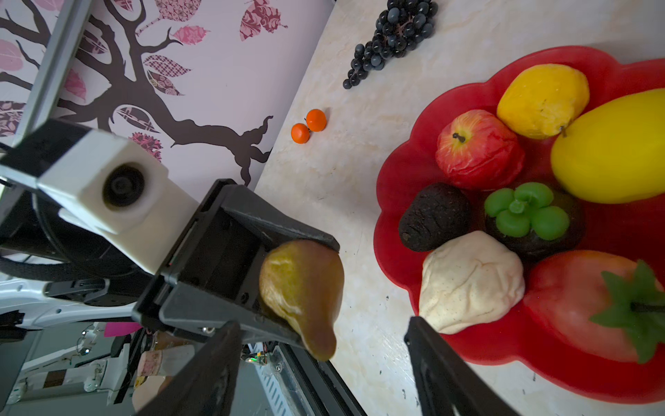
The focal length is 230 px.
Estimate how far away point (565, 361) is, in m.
0.153
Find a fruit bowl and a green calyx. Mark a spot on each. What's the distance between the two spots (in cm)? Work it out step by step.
Fruit bowl: at (490, 340), depth ≈ 18.2 cm
Green calyx: at (520, 208), depth ≈ 16.7 cm
Gap across the image ≈ 9.7 cm
Depth gap = 18.2 - 16.7 = 1.5 cm
Total distance = √(gap across the image² + depth gap²) = √(9.7² + 1.5²) = 9.8 cm
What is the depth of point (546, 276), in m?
0.161
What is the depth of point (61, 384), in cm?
73.9
